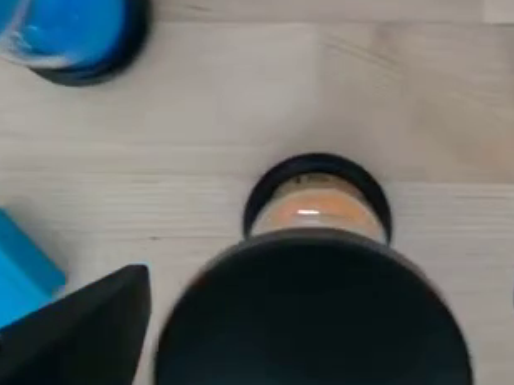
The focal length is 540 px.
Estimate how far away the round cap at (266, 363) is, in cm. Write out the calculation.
Actual size ≈ 4.4 cm
Opposite edges: (156, 363), (469, 363)
Apparent size = 469 - 156 = 313 px
Depth = focal length × actual size / apparent size = 540 × 4.4 / 313 = 7.6 cm
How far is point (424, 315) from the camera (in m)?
0.074
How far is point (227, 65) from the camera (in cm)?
16.5
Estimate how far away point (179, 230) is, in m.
0.177
